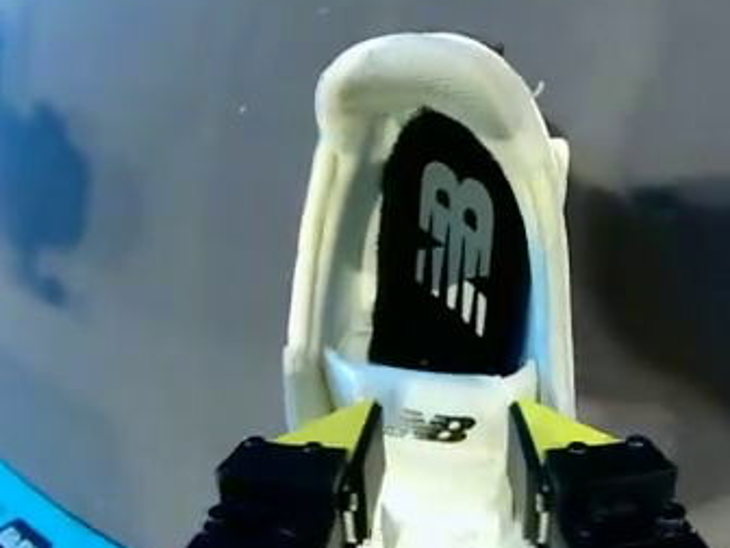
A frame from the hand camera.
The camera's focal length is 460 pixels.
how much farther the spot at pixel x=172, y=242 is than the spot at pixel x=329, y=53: 36 mm
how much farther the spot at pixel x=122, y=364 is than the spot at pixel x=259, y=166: 44 mm
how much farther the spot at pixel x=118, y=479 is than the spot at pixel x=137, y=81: 51 mm
